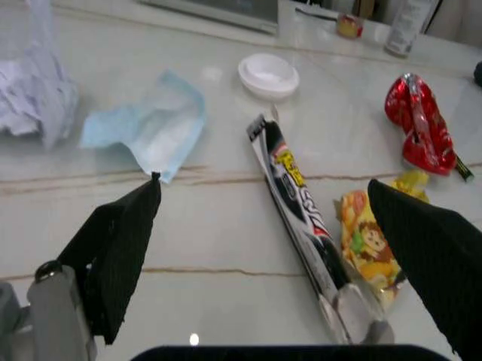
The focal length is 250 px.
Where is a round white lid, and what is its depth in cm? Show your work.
Pixel: (267, 75)
Edge pixels: (245, 57), (290, 94)
Size in the image = sqrt((290 - 245)^2 + (94 - 57)^2) = 58 px
Physical size: about 9.2 cm
Depth = focal length * physical size / size in the image = 250 * 9.2 / 58 = 39.7 cm
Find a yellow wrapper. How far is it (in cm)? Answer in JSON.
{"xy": [365, 248], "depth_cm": 20.7}
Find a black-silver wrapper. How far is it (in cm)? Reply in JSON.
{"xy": [301, 199], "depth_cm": 21.2}
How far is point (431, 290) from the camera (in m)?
0.081
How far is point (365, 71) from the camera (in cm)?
47.1
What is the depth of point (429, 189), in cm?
29.4
